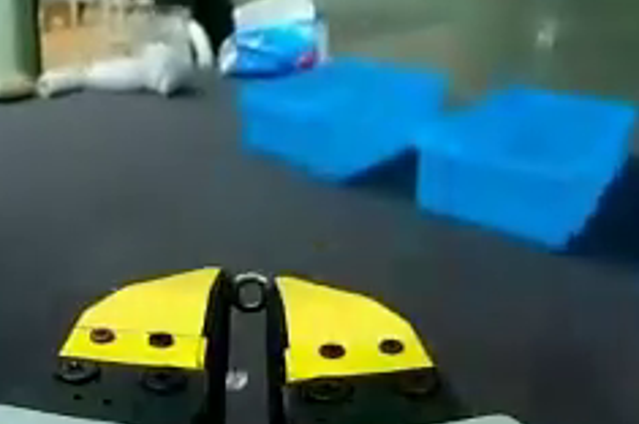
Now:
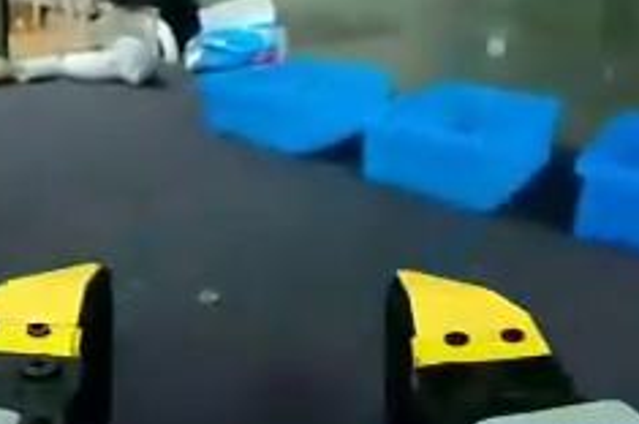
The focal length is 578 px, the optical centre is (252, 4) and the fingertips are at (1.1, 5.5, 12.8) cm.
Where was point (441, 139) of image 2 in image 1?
[504, 158]
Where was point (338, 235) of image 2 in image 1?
[388, 273]
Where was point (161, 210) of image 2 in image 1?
[191, 243]
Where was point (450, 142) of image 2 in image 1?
[513, 161]
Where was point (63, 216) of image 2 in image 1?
[83, 250]
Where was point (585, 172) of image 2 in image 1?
out of view
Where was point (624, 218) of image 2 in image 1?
out of view
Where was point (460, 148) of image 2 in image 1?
[525, 168]
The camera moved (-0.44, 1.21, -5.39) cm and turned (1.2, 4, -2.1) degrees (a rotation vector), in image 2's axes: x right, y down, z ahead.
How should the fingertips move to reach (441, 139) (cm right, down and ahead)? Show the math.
In image 1: (504, 158)
Lens distortion: too large to triangulate
Depth by eye ≈ 36.8 cm
Right of the camera ≈ 12.8 cm
Down from the camera ≈ 9.2 cm
From the fingertips = (right, down, depth) - fingertips = (12.8, 9.2, 36.8) - (1.1, 5.5, 12.8) = (11.7, 3.7, 24.0) cm
Is that point where the fingertips would close? no
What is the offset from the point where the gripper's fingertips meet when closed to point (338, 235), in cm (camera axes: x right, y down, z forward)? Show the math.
In image 1: (388, 273)
Lens distortion: too large to triangulate
Depth by eye ≈ 32.5 cm
Right of the camera ≈ 5.2 cm
Down from the camera ≈ 13.9 cm
From the fingertips = (right, down, depth) - fingertips = (5.2, 13.9, 32.5) - (1.1, 5.5, 12.8) = (4.1, 8.4, 19.7) cm
Is that point where the fingertips would close? no
